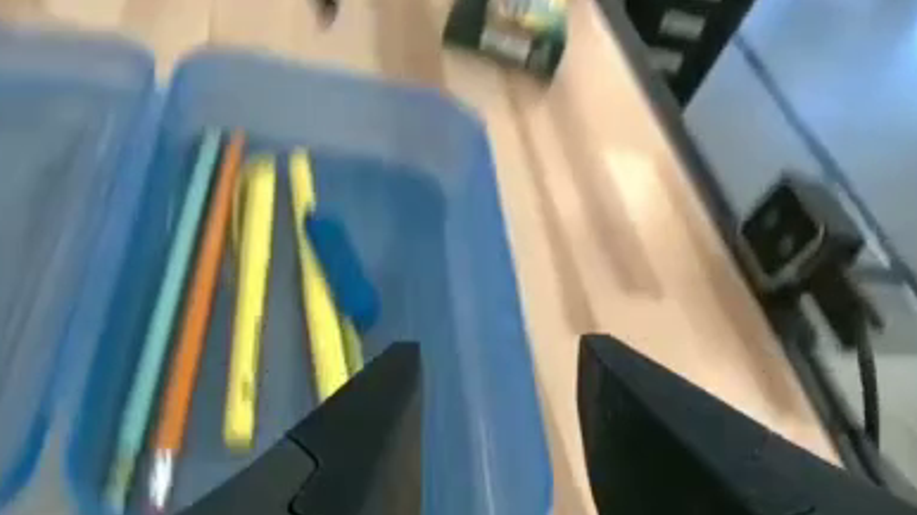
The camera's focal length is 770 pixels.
**Please check if the fingers are aligned to the yellow pencil located at (x=260, y=174) within 5 cm.**
no

**need to line the fingers up with the blue eraser, which way, left or right?**
Relative to the end effector, the blue eraser falls on the left.

**How far forward must the end effector still travel before its fingertips draw even with the yellow pencil located at (x=260, y=174)?**
Looking down the gripper's axis, the fingertips are behind the yellow pencil located at (x=260, y=174) by 22.7 cm.

**Tell me whether the orange pencil located at (x=207, y=269) is left or right of the end effector.**
With the gripper as reference, the orange pencil located at (x=207, y=269) sits to the left.

